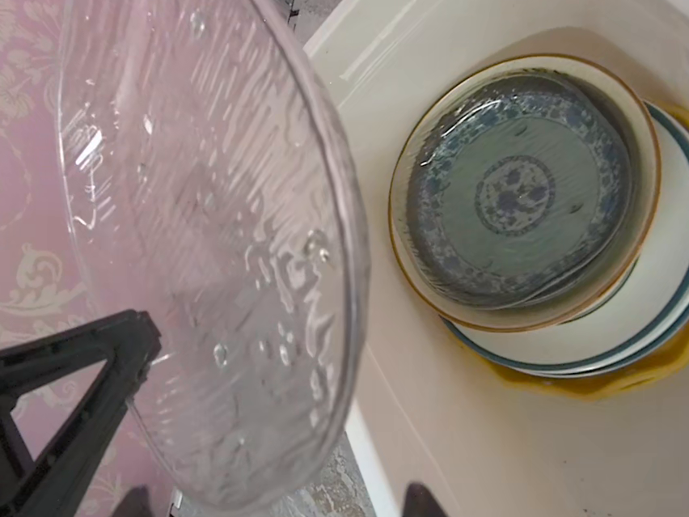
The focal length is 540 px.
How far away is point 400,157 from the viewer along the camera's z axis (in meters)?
0.429

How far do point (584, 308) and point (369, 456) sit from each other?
0.150 metres

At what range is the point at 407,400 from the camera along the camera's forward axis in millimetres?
327

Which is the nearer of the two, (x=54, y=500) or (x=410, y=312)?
(x=54, y=500)

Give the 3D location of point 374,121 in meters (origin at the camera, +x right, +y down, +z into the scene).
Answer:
(0.022, -0.101, 0.424)

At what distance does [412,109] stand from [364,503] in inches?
12.17

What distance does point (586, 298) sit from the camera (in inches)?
13.25

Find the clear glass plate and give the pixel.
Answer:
[206, 202]

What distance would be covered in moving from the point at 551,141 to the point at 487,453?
0.192 meters

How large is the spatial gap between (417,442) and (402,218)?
0.167m

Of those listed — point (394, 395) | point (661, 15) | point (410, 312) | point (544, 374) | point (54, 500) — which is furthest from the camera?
point (410, 312)

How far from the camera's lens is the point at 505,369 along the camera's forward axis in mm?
383

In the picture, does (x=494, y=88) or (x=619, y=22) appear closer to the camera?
(x=619, y=22)

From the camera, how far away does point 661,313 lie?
1.059 ft

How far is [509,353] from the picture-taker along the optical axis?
0.370 meters

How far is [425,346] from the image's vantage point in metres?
0.382

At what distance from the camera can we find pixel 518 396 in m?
0.415

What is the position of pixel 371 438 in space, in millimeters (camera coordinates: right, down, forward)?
(11, 82, 283)
